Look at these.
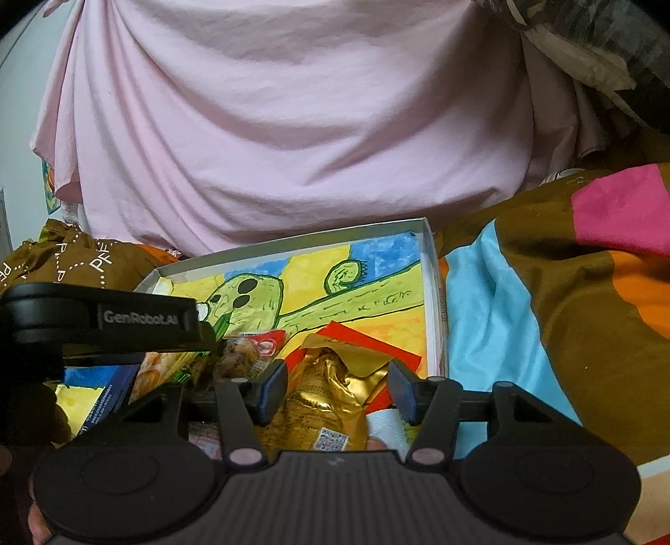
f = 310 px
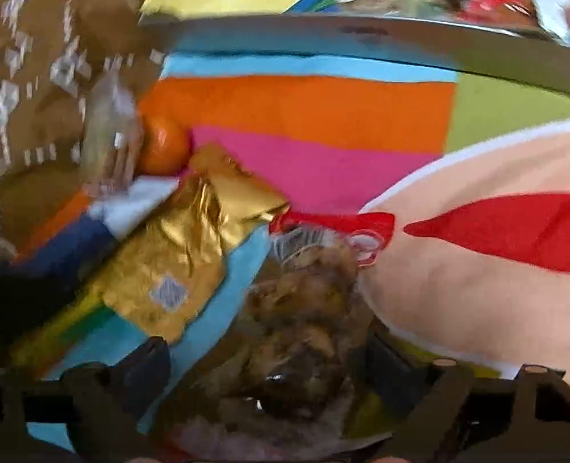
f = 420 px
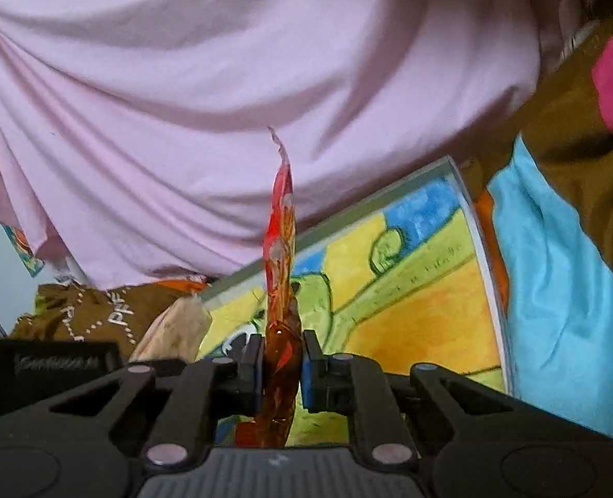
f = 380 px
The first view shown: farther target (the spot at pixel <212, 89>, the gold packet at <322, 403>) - the spot at pixel <212, 89>
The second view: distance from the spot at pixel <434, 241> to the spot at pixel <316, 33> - 128 mm
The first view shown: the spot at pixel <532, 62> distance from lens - 278 mm
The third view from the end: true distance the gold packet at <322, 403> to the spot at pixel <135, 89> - 589 mm
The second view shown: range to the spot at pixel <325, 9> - 252 mm
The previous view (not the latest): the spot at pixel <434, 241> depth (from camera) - 181 mm
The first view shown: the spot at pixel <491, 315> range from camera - 195 mm
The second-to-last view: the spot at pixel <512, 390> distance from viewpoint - 78 mm
